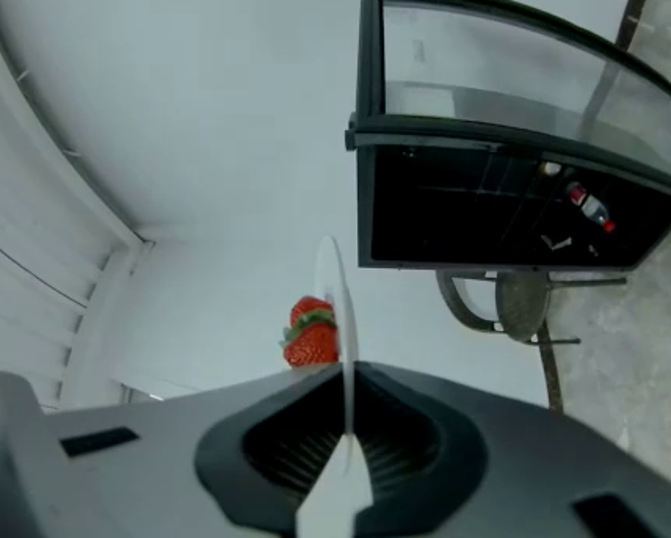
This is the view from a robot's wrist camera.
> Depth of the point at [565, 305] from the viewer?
Around 933 millimetres
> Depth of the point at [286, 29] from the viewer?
Around 534 millimetres
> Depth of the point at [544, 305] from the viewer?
Around 665 millimetres
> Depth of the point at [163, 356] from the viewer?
Around 1160 millimetres
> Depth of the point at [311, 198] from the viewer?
Around 1177 millimetres
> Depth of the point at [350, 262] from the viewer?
Around 1316 millimetres
